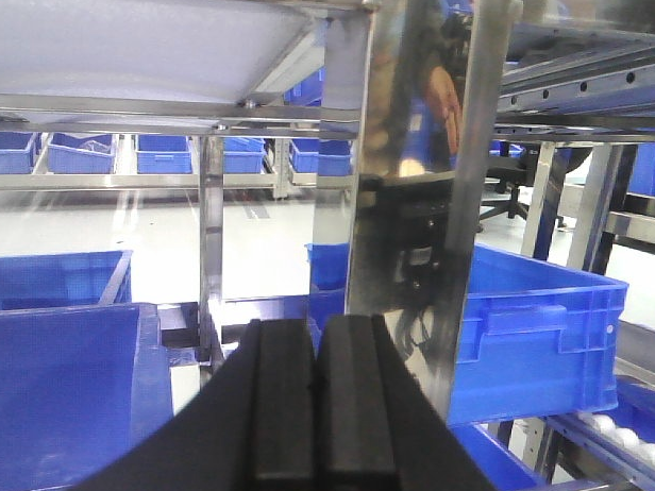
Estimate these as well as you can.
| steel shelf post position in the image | (407, 200) |
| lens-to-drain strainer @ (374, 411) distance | not visible |
